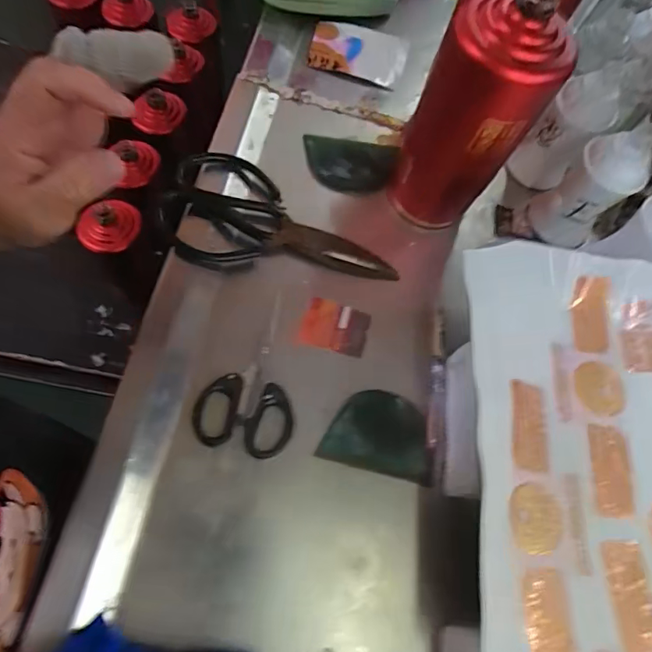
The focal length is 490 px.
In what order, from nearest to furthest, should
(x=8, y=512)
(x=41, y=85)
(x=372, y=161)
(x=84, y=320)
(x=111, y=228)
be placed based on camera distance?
(x=41, y=85), (x=8, y=512), (x=372, y=161), (x=111, y=228), (x=84, y=320)

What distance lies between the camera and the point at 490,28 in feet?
1.00

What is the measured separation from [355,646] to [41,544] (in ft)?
0.70

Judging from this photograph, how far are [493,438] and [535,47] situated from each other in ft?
0.81

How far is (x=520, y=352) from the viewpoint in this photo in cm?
35.0

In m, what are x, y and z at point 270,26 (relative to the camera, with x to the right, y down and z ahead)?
(-0.060, -0.325, 0.528)

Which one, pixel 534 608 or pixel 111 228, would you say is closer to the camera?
pixel 534 608

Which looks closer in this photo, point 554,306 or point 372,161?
point 554,306

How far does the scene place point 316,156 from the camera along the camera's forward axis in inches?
17.81

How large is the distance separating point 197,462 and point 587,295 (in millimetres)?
315

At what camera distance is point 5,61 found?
35.01 inches

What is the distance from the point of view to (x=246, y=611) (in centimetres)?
30.4

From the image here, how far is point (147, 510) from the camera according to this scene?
319mm

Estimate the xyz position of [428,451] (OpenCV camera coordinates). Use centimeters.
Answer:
(7.4, 9.1, 35.2)

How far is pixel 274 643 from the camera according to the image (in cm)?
29.7

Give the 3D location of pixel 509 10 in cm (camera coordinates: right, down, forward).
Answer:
(11.3, -19.5, 30.0)

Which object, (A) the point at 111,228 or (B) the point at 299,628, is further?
(A) the point at 111,228

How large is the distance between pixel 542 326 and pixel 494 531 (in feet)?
0.50

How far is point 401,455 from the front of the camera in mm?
352

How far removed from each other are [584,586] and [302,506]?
0.18m

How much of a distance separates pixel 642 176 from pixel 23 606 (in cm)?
51.9

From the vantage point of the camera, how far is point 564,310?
37.0 cm

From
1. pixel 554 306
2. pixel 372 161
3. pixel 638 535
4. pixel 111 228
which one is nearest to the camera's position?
pixel 638 535
